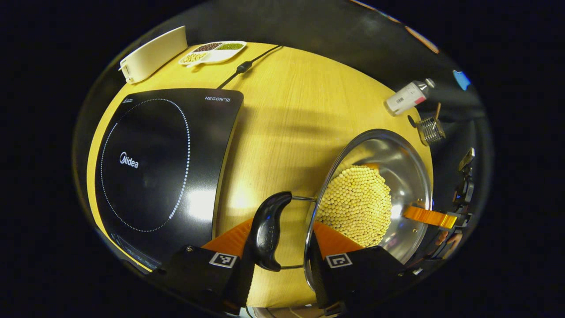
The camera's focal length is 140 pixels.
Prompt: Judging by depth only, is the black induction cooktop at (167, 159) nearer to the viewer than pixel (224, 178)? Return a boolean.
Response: true

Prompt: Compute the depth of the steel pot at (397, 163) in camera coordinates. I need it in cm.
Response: 18.6 cm

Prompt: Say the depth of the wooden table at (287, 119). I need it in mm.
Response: 205 mm

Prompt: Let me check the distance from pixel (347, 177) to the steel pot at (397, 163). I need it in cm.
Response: 10.4 cm

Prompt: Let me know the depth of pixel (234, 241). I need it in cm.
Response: 9.0 cm

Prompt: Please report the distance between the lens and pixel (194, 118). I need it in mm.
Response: 130 mm

